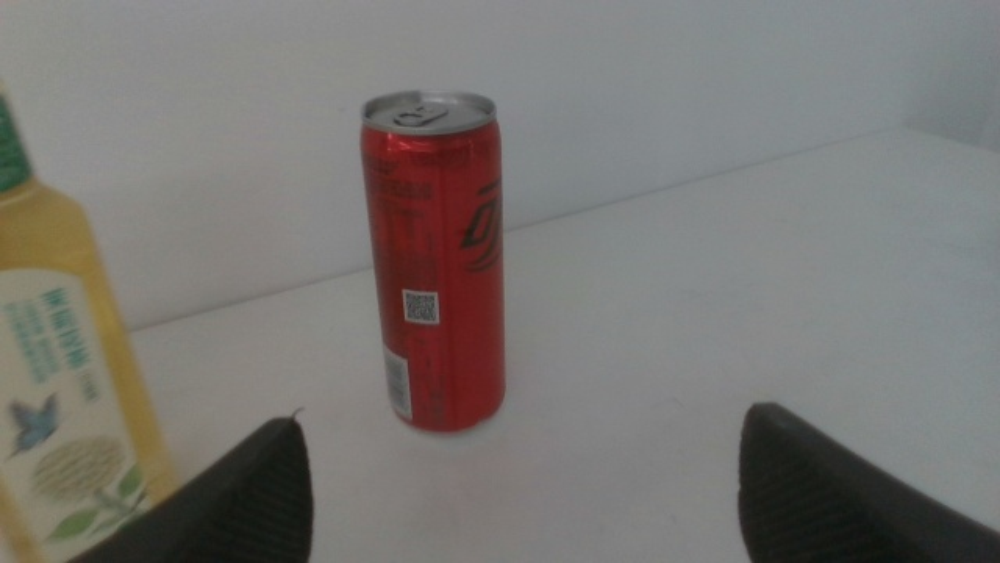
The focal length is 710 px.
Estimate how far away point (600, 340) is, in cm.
39.6
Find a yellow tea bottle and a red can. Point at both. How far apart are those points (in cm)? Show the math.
Yellow tea bottle: at (85, 460), depth ≈ 25.1 cm
Red can: at (428, 132), depth ≈ 25.0 cm
Gap across the image ≈ 16.8 cm
Depth gap = 25.1 - 25.0 = 0.1 cm
Straight-line distance = sqrt(gap across the image^2 + depth gap^2) = sqrt(16.8^2 + 0.1^2) = 16.8 cm
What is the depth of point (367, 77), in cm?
43.1
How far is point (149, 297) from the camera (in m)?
0.431
